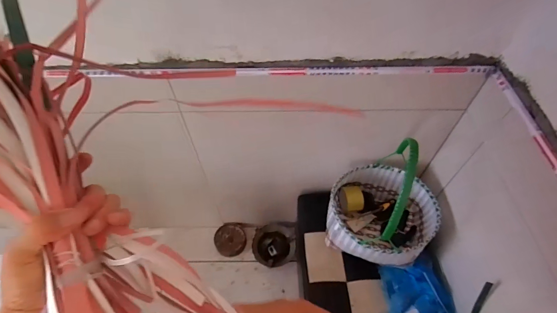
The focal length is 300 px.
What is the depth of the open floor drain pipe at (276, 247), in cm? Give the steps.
Opposite edges: (275, 221), (275, 267)
True span: about 20.8 cm
Span in the image = 267 - 221 = 46 px
Distance = focal length * true span / span in the image = 300 * 20.8 / 46 = 135.7 cm
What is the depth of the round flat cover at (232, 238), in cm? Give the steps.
Opposite edges: (229, 223), (229, 257)
True span: about 16.0 cm
Span in the image = 257 - 223 = 34 px
Distance = focal length * true span / span in the image = 300 * 16.0 / 34 = 141.2 cm
